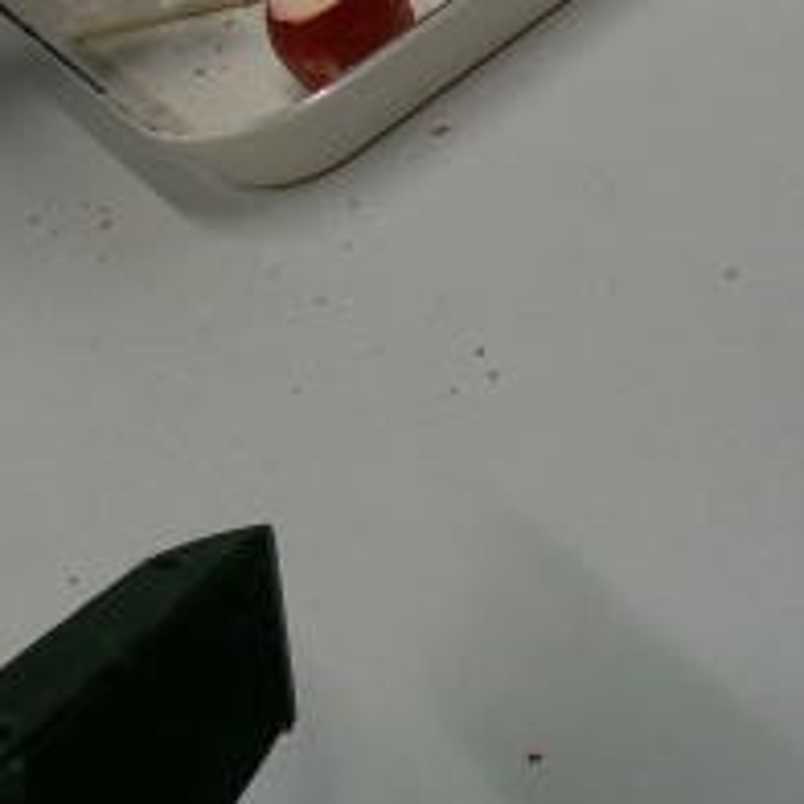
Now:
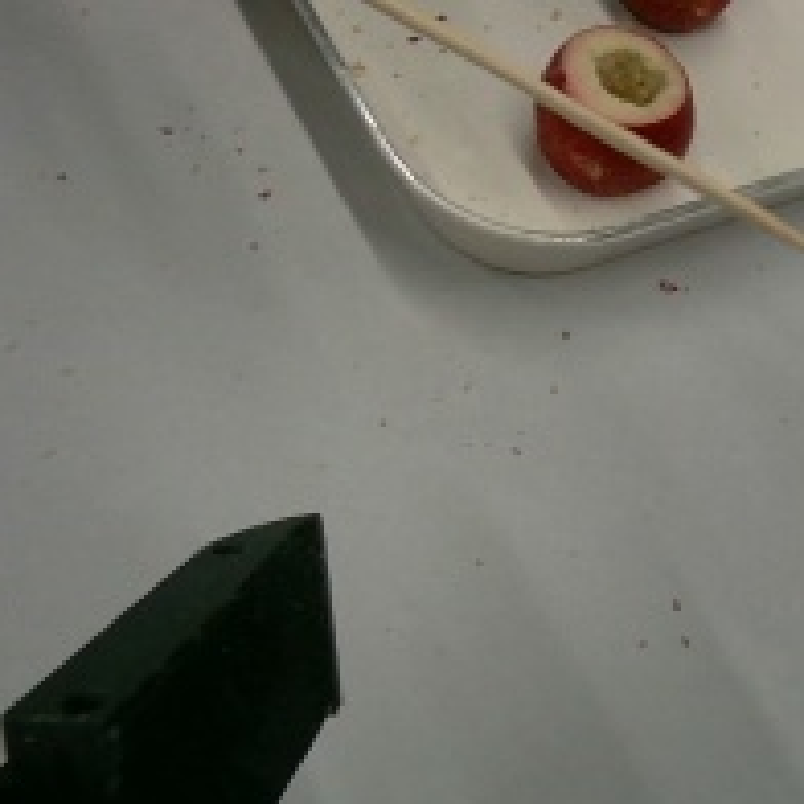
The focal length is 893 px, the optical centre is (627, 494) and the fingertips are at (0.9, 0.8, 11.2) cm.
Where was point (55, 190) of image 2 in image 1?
out of view
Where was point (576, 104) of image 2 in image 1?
[288, 1]
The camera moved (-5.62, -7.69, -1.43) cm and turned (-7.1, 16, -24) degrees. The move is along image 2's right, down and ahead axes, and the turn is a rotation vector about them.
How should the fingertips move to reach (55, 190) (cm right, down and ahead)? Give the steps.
In image 1: out of view, so can't triangulate
Depth by eye ≈ 15.2 cm
Right of the camera = (x − centre x) × depth ÷ focal length = (55 − 627) × 15.2 ÷ 893 = -9.7 cm
Down from the camera = (y − centre y) × depth ÷ focal length = (190 − 494) × 15.2 ÷ 893 = -5.2 cm
Offset = (right, down, depth) − fingertips = (-9.7, -5.2, 15.2) − (0.9, 0.8, 11.2) = (-10.6, -6.0, 4.0) cm
Between the fingers? no
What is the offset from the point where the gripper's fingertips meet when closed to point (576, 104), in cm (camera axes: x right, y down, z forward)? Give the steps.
In image 1: (288, 1)
Lens distortion: small
Corrected for the turn = (288, 1) rotated by (7.1, -16, 24) degrees = (248, -412)
Parallax in y = -412 − 104 = -516 px
Pixels from centre = -412 − 494 = -906 px
Depth = (focal length × move down − pixels from centre × move ahead) ÷ parallax = (893 × (-7.69) − (-906) × (-1.43)) ÷ (-516) = (-6867.17 − 1295.58) ÷ (-516) = -8162.75 ÷ (-516) = 15.8 cm
Right of the camera = (x − centre x) × depth ÷ focal length = (576 − 627) × 15.8 ÷ 893 = -0.9 cm
Down from the camera = (y − centre y) × depth ÷ focal length = (104 − 494) × 15.8 ÷ 893 = -6.9 cm
Offset = (right, down, depth) − fingertips = (-0.9, -6.9, 15.8) − (0.9, 0.8, 11.2) = (-1.8, -7.7, 4.6) cm
Between the fingers? no
